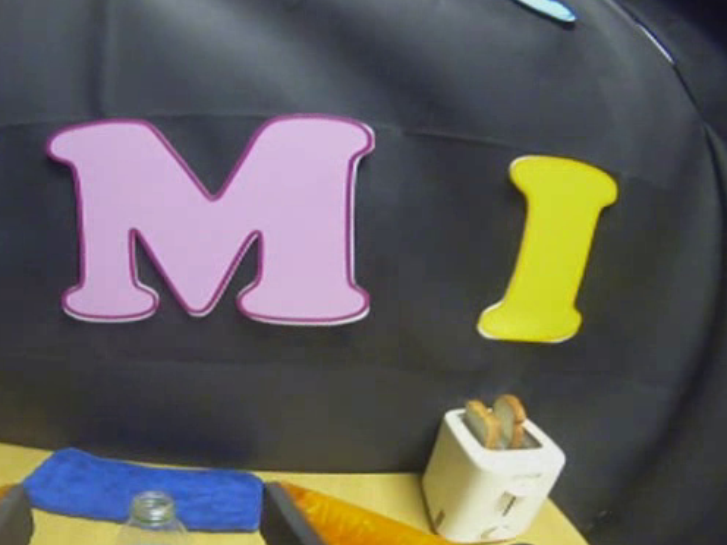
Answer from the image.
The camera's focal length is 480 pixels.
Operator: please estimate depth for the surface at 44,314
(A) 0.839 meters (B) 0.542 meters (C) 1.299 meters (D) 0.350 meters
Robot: B
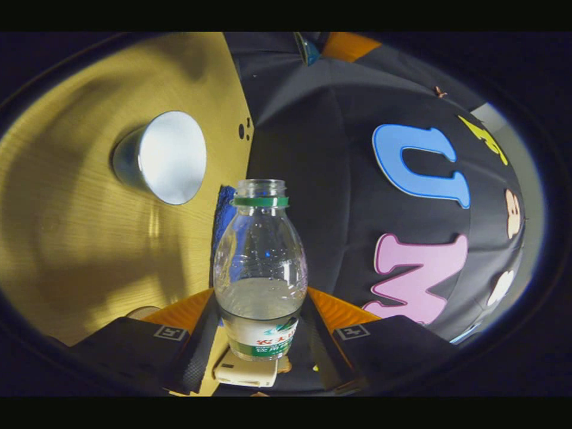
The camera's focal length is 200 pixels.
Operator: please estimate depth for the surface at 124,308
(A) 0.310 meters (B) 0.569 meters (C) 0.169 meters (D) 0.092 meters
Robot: D
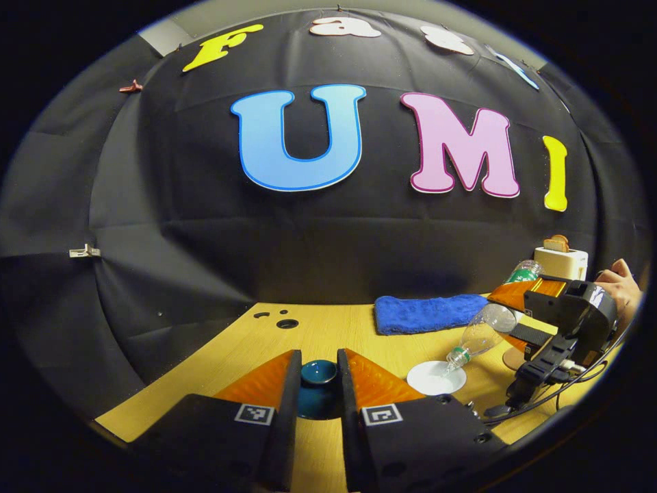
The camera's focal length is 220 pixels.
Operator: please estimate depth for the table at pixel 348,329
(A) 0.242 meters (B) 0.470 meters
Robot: B
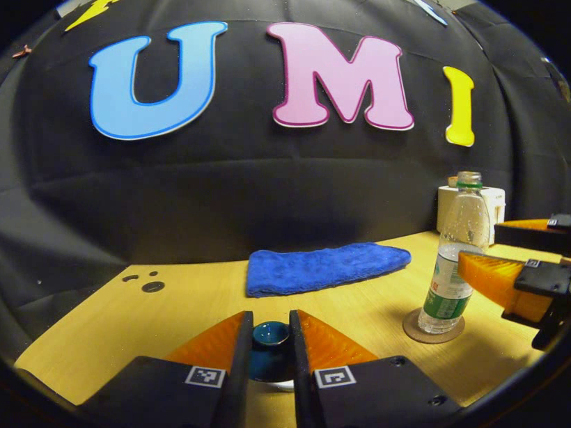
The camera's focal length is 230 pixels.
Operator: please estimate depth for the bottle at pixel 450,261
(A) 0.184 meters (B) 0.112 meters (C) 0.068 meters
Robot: A
